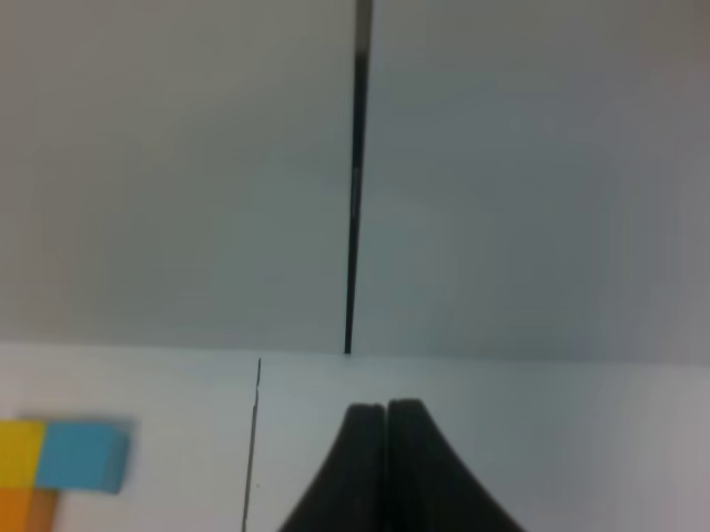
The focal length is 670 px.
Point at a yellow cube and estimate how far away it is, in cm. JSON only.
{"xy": [20, 437], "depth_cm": 42.9}
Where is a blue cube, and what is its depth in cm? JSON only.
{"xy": [84, 454], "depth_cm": 42.5}
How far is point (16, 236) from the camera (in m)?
0.357
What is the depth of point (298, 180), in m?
0.304
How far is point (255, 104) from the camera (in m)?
0.261
